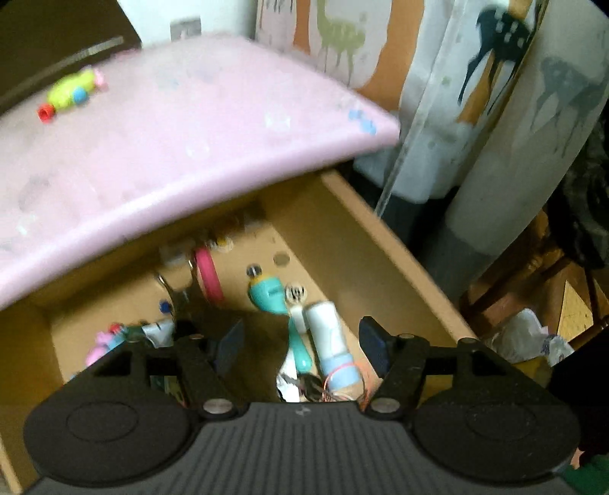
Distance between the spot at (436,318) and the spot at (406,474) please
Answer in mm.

164mm

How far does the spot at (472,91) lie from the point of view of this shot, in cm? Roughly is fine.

19cm

